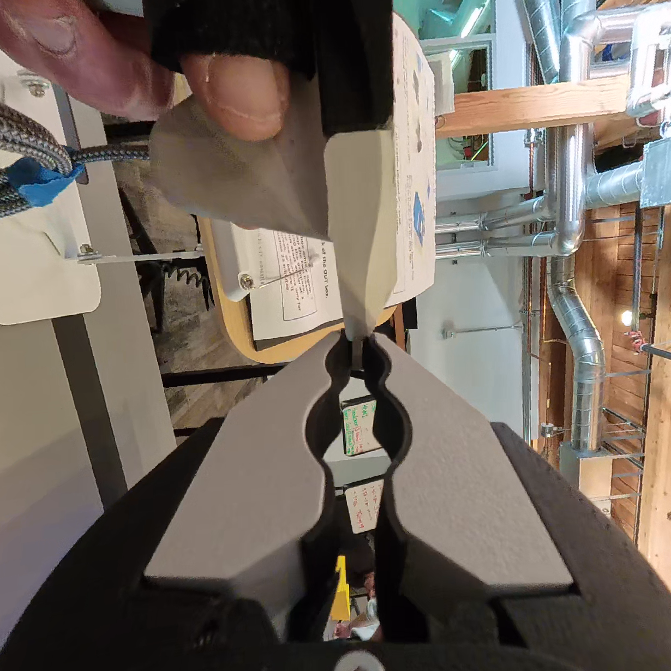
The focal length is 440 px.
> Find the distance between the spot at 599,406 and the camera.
~3.16m.
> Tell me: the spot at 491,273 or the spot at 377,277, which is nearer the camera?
The spot at 377,277.
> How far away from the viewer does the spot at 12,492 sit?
~0.32m.
